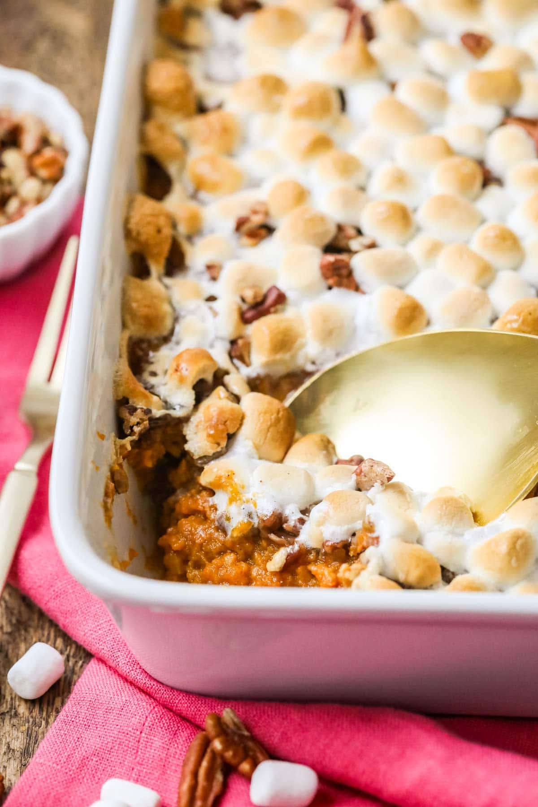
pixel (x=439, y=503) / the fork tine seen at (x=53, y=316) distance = 12.7 centimeters
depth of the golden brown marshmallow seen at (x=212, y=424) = 30.4 centimeters
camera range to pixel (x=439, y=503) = 29.0 centimeters
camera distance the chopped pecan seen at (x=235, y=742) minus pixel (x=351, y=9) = -9.8 centimeters
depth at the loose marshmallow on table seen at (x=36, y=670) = 30.1 centimeters
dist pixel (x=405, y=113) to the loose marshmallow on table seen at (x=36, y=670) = 17.0 centimeters
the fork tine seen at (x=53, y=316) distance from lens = 36.4 centimeters
